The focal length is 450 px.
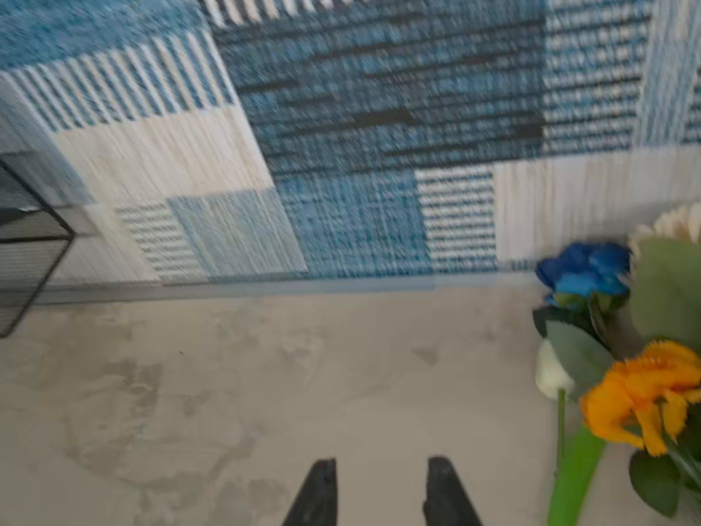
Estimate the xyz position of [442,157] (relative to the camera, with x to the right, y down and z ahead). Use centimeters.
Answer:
(8.3, -8.8, 39.0)

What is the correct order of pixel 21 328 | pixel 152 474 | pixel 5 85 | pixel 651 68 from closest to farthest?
pixel 651 68
pixel 152 474
pixel 5 85
pixel 21 328

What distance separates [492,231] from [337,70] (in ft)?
0.67

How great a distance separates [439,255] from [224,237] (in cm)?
23.9

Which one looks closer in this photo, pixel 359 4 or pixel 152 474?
pixel 359 4

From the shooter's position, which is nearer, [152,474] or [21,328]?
[152,474]

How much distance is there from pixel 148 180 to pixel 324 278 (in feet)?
0.69

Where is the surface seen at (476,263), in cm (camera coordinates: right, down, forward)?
(13.4, -0.1, 46.5)

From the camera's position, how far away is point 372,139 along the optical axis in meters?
0.39

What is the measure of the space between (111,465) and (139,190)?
0.25 meters

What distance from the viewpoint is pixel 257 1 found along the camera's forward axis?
1.079 ft

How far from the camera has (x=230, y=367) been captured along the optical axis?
452 millimetres

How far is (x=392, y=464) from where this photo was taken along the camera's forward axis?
347 millimetres

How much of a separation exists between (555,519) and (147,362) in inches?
15.60

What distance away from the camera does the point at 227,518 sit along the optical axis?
36.0 centimetres

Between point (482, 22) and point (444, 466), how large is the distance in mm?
303

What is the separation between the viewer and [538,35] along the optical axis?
0.30m

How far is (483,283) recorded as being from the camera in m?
0.44

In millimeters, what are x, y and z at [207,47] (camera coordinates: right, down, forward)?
(-114, -164, 364)

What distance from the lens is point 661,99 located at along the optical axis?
0.32 m

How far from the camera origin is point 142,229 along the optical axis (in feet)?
1.75

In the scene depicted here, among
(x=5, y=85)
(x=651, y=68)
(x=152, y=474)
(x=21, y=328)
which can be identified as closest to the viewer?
(x=651, y=68)
